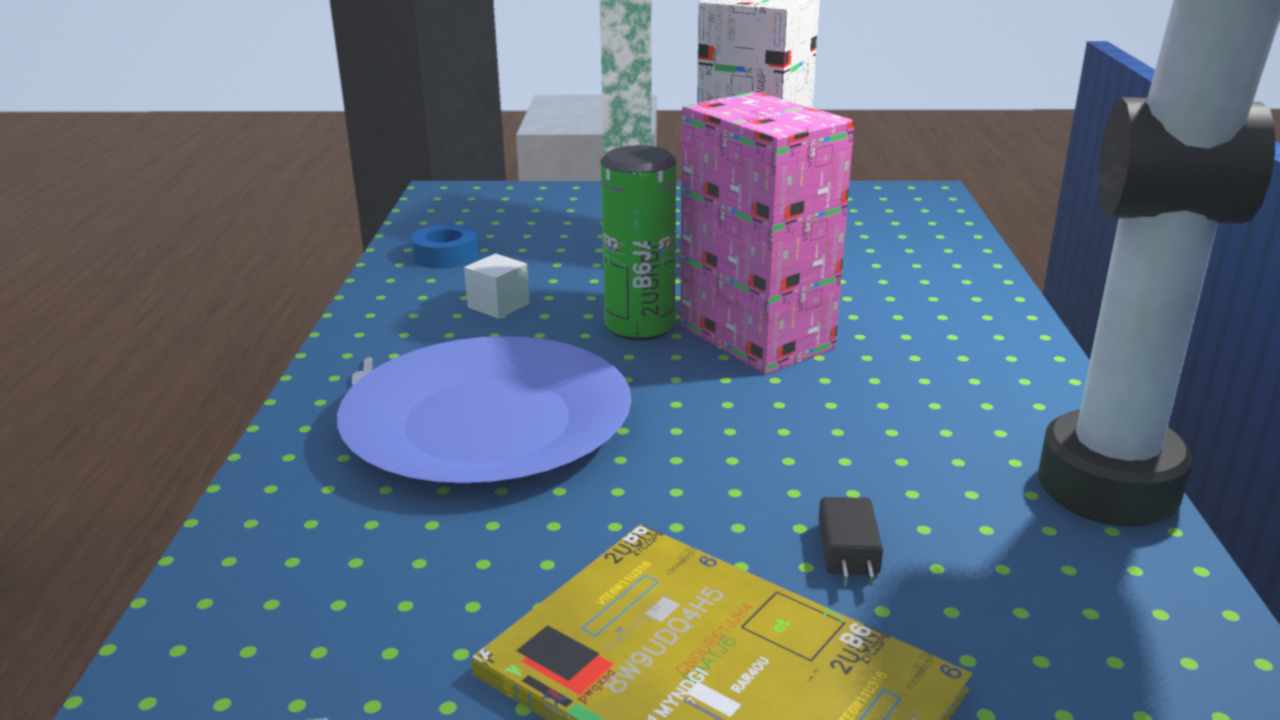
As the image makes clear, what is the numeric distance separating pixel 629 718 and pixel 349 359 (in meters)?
0.408

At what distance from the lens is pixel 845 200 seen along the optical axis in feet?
2.432

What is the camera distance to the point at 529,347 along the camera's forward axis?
30.28 inches

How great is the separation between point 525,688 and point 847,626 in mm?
153

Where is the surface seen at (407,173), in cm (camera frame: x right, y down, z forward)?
(-37.2, -29.8, 175.9)

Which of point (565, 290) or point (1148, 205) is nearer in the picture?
point (1148, 205)

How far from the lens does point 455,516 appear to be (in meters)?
0.617

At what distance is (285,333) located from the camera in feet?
9.644

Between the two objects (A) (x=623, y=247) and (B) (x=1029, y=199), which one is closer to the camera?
(A) (x=623, y=247)

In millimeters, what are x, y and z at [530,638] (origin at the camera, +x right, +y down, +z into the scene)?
(-51, 130, 513)

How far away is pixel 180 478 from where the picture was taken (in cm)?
232.6

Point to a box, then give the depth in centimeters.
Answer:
(763, 227), 71.8 centimeters

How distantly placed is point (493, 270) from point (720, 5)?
0.260 meters

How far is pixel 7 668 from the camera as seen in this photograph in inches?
71.93

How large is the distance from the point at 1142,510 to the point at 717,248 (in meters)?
0.319

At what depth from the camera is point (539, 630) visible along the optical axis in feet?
1.700

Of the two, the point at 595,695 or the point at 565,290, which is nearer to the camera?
the point at 595,695

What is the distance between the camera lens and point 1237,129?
0.511 metres

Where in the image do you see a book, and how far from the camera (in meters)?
[705, 649], 0.506 meters
